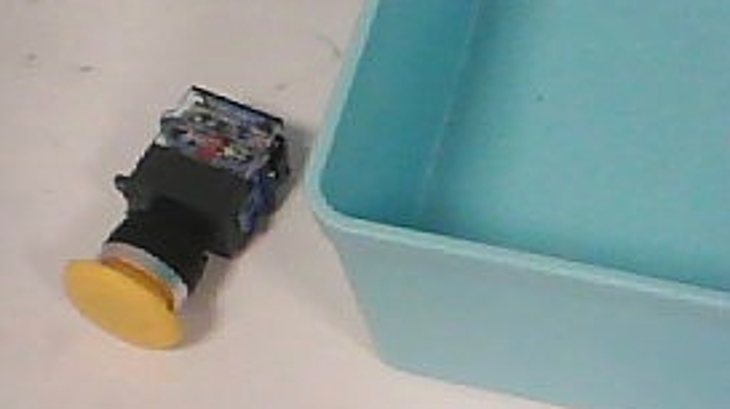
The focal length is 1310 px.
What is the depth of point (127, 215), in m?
0.40
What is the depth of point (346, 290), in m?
0.42
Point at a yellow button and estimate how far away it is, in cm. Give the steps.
Pixel: (116, 298)
Endpoints: (66, 268), (183, 334)
Span in pixels = √((183 - 66)² + (334 - 268)²) = 134 px
True span ≈ 3.8 cm
Distance from the camera = focal length × true span / span in pixels = 1310 × 3.8 / 134 = 37.1 cm
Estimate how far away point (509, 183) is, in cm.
43.2
